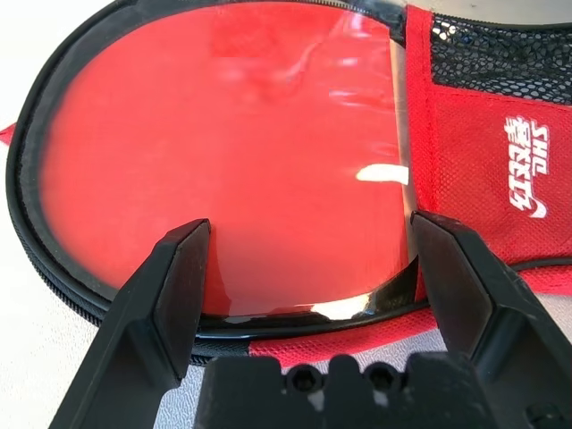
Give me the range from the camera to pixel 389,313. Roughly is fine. 10 cm.
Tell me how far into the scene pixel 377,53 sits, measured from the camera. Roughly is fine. Roughly 15 cm.
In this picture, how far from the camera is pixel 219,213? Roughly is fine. The camera is 12 cm from pixel 219,213.
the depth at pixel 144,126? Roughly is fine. Looks like 14 cm.
